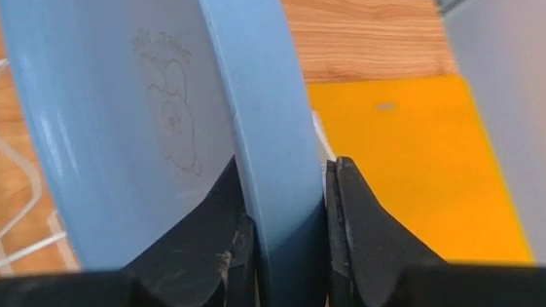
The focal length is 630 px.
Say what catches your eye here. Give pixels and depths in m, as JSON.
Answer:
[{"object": "blue plate", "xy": [124, 41], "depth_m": 0.212}]

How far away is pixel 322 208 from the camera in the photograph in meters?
0.111

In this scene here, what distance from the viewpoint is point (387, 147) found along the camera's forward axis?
526 mm

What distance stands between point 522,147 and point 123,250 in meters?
0.475

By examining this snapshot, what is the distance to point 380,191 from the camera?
0.505 m

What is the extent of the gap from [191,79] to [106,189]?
0.271 ft

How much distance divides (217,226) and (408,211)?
1.423 ft

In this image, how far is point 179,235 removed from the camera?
97 mm

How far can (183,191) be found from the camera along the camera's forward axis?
208 mm

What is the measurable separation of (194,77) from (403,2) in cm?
47.0

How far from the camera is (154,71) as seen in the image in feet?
0.665

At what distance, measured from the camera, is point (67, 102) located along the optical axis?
25.1 cm

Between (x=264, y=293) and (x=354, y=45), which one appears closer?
(x=264, y=293)

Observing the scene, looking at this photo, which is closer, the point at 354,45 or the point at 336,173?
the point at 336,173

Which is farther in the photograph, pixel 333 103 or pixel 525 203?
pixel 525 203

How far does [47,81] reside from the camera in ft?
0.825

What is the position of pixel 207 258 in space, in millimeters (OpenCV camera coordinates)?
(-9, 14, 88)

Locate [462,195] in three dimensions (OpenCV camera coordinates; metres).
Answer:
(0.169, 0.036, 0.555)
